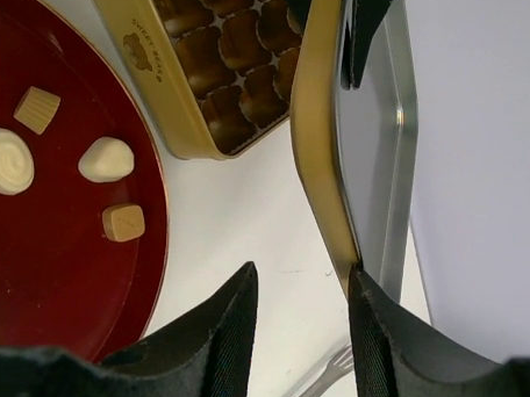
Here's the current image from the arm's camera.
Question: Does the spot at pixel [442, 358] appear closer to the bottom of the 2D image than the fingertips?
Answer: Yes.

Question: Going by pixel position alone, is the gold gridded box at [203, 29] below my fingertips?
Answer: No.

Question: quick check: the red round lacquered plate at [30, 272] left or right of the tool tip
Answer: left

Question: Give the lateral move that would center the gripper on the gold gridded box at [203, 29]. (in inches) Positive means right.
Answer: -3

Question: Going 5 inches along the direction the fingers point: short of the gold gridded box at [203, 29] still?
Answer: Yes.

